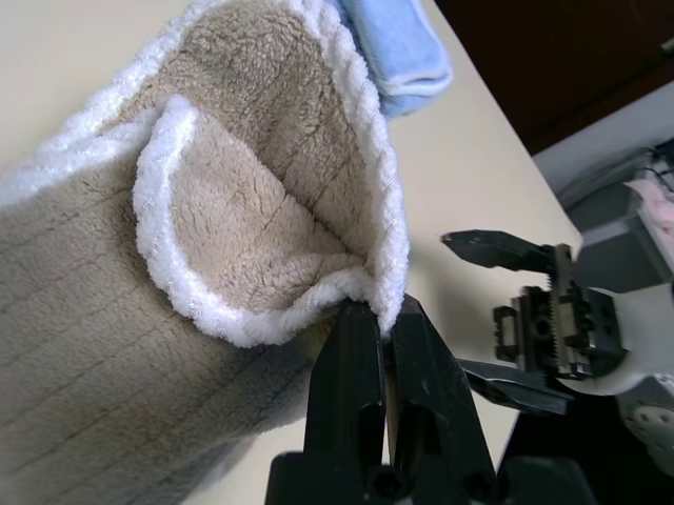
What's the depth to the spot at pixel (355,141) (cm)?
approximately 11.8 cm

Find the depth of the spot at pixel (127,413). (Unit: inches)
approximately 4.5 in

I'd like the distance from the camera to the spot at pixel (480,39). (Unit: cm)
approximately 167.6 cm

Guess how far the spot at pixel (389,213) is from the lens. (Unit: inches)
approximately 4.2 in

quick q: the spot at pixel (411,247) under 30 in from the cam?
yes

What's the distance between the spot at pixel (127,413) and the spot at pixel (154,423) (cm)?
approximately 0.8 cm

